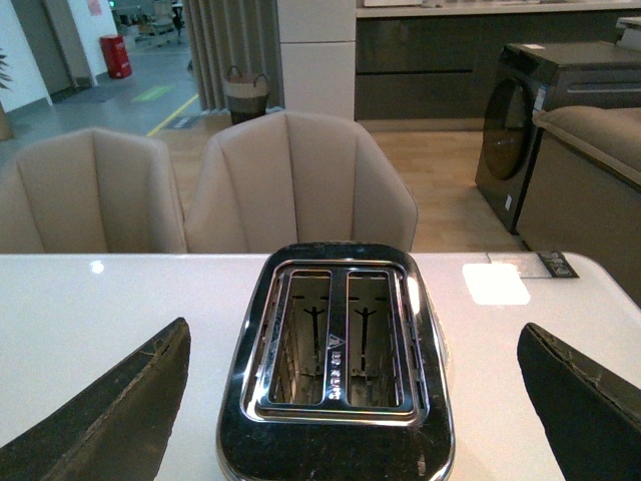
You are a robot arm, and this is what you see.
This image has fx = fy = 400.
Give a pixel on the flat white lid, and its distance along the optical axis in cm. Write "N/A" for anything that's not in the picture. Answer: N/A
Locate the toaster and estimate the distance from the camera (cm). Write "N/A" for anything that's not in the picture. Answer: (336, 351), 29 centimetres
